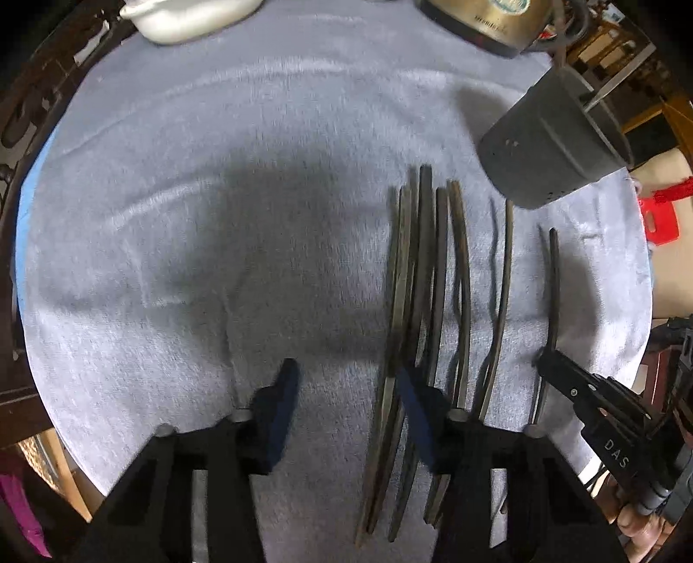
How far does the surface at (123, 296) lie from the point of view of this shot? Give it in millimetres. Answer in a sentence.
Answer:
The surface at (123, 296) sits about 132 millimetres away.
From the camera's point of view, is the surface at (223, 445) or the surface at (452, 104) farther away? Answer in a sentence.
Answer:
The more distant is the surface at (452, 104).
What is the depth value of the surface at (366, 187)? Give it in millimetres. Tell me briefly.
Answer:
Roughly 157 millimetres from the viewpoint.
